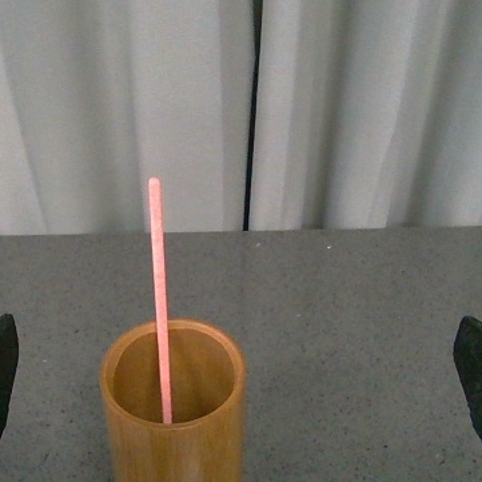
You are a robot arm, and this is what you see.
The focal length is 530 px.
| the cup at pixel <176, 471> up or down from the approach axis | down |
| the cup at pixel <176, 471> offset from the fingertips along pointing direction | 9.4 cm |
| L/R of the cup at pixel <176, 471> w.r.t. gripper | left |
